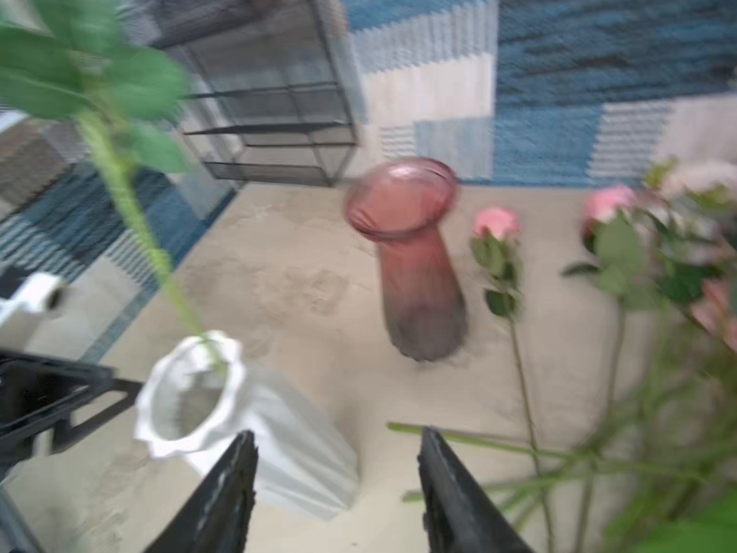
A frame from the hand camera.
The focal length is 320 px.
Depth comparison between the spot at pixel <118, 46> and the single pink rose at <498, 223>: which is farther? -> the single pink rose at <498, 223>
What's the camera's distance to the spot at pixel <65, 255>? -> 21.7 inches
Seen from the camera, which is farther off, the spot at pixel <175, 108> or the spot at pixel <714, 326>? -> the spot at pixel <714, 326>
